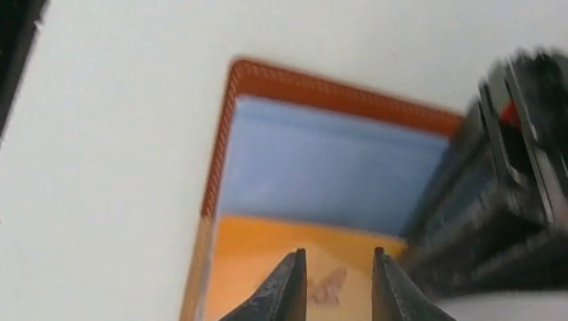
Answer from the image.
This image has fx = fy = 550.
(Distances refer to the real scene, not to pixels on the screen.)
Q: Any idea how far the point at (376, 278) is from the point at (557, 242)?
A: 70 millimetres
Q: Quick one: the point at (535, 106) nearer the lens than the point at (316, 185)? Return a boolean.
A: True
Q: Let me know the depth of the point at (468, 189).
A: 166 millimetres
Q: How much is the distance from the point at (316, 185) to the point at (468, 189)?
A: 61 millimetres
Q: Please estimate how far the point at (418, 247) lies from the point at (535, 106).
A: 63 millimetres
